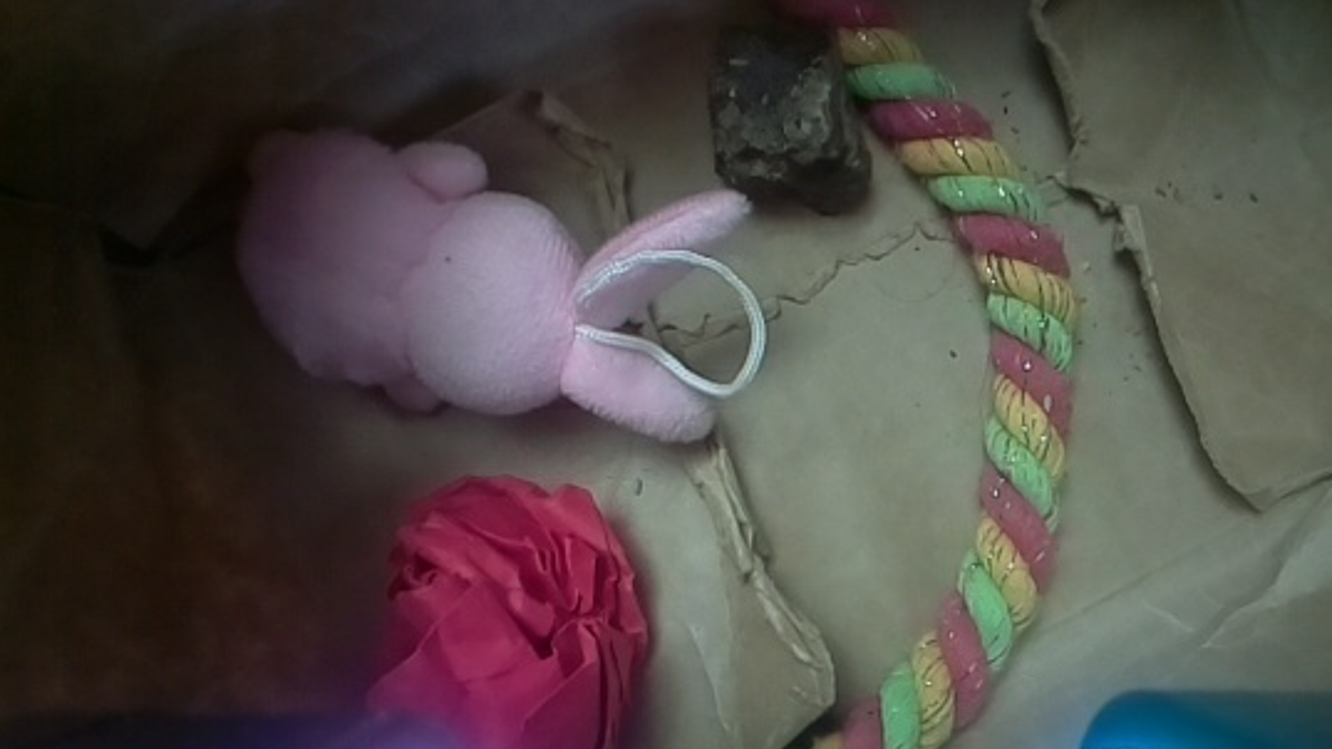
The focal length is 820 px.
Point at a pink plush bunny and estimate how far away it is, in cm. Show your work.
Location: (432, 288)
Endpoints: (485, 409), (512, 195)
Span in pixels = √((512 − 485)² + (409 − 195)²) = 216 px
Actual span ≈ 3.8 cm
Depth = focal length × actual span / span in pixels = 820 × 3.8 / 216 = 14.4 cm
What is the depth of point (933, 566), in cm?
18.2
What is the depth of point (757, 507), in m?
0.183
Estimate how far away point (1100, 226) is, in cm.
19.1
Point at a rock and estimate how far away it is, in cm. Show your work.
Location: (787, 127)
Endpoints: (790, 28), (790, 199)
Span in pixels = 199 − 28 = 171 px
Actual span ≈ 3.3 cm
Depth = focal length × actual span / span in pixels = 820 × 3.3 / 171 = 15.8 cm
